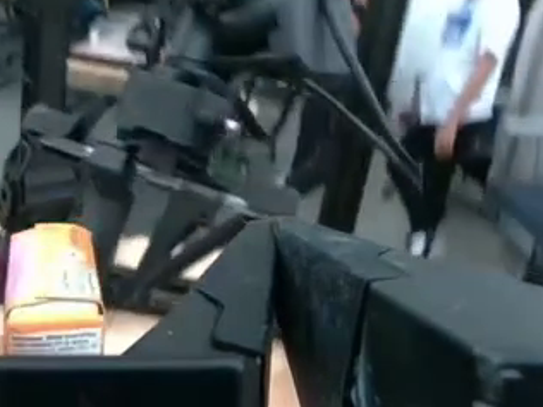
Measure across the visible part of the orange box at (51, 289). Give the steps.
Physical size ≈ 3.9 cm
Opposite edges: (6, 289), (98, 289)
Size in the image = 98 − 6 = 92 px
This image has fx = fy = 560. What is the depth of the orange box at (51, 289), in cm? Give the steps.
Distance = focal length × physical size ÷ size in the image = 560 × 3.9 ÷ 92 = 23.7 cm
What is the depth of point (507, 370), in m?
0.03
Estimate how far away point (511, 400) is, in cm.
3.5
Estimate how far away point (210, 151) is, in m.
0.34
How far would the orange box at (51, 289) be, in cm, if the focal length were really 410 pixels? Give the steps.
Distance = focal length × physical size ÷ size in the image = 410 × 3.9 ÷ 92 = 17.4 cm
